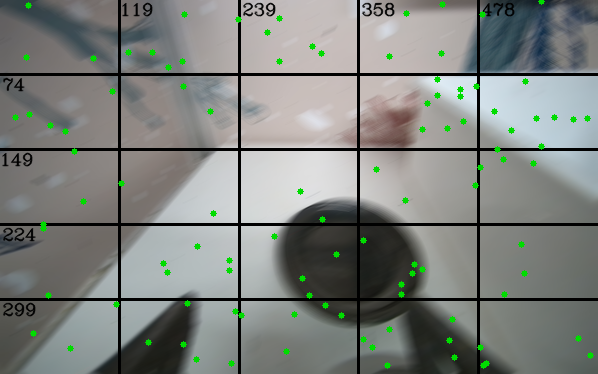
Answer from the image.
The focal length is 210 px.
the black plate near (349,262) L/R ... Right
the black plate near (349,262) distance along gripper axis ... 10.9 cm
